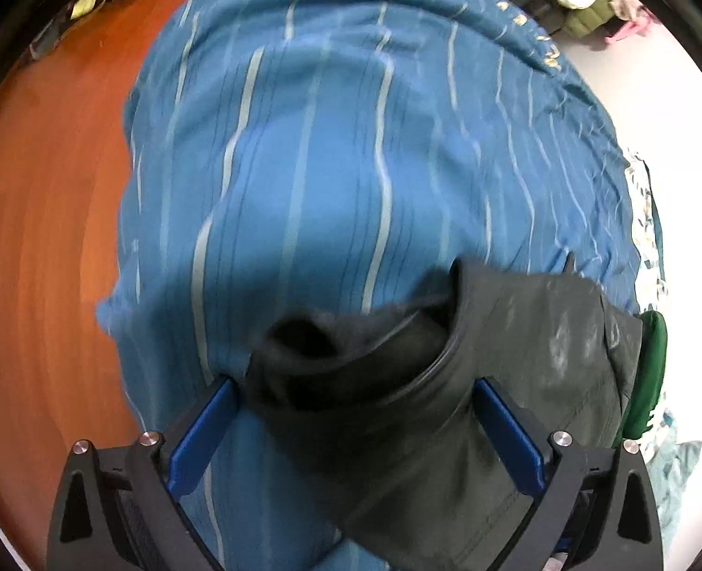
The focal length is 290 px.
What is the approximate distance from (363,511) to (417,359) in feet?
0.260

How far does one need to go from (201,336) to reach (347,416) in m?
0.063

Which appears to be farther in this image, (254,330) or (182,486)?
(254,330)

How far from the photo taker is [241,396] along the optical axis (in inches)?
4.13

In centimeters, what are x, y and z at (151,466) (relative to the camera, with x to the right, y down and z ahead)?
(-5.1, 4.6, 4.9)

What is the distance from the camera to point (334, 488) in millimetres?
103

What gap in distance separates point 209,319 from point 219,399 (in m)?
0.030

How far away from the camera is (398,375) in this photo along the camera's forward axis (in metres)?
0.096

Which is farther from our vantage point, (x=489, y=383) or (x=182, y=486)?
(x=489, y=383)

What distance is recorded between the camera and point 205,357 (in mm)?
101

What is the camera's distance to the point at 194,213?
97 millimetres

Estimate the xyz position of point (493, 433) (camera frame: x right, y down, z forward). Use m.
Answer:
(0.055, 0.056, 0.089)

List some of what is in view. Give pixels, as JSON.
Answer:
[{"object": "blue striped cloth", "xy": [353, 163]}, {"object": "dark grey-black garment", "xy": [399, 396]}]

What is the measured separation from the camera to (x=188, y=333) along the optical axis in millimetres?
97

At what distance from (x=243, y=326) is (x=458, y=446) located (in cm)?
10.8

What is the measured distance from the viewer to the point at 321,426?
98mm

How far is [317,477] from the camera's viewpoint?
10.4 cm
